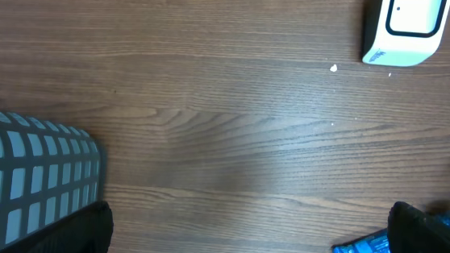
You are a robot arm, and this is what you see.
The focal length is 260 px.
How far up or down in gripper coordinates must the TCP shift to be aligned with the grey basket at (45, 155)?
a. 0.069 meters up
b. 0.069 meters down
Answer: b
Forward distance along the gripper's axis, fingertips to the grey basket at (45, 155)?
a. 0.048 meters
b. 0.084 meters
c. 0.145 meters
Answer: c
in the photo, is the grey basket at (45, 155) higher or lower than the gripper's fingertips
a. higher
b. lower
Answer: a
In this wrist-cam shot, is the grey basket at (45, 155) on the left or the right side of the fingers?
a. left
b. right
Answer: a
